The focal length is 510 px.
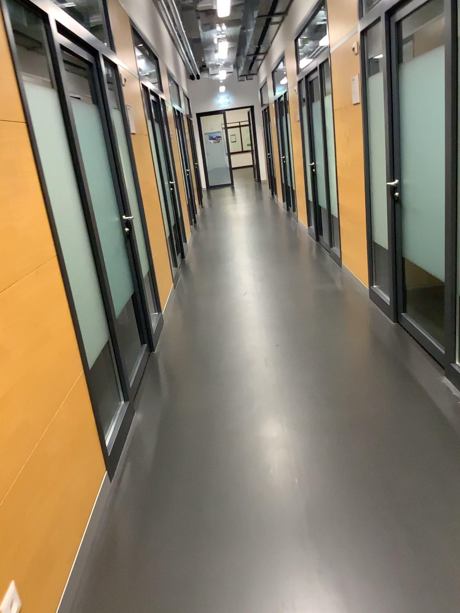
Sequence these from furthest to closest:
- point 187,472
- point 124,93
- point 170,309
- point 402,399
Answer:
point 170,309 → point 124,93 → point 402,399 → point 187,472

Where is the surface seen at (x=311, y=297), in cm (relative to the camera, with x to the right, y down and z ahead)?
(73, -3, 453)

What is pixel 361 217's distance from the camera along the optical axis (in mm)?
4328

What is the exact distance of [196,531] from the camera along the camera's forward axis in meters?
1.97

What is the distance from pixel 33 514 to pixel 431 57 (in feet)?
8.86

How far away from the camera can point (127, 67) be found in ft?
13.1

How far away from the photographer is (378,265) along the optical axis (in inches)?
156

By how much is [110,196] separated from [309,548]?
8.03ft

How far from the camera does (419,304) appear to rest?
13.1 feet

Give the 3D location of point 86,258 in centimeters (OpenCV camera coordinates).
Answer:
(-70, -20, 251)

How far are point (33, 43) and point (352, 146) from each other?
2670 mm

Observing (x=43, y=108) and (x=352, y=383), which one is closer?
(x=43, y=108)

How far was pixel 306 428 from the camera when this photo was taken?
2551 millimetres

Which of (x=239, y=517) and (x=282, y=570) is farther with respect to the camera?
(x=239, y=517)

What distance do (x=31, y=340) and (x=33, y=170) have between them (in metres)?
0.66

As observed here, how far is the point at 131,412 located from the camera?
9.57 feet

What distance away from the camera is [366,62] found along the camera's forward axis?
356 cm

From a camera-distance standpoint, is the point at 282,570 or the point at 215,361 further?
the point at 215,361

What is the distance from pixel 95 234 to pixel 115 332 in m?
1.17

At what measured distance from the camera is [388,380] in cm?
292

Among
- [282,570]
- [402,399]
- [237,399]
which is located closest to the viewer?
[282,570]

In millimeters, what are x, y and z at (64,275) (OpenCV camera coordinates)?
(-678, -101, 2105)

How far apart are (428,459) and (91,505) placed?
1430mm
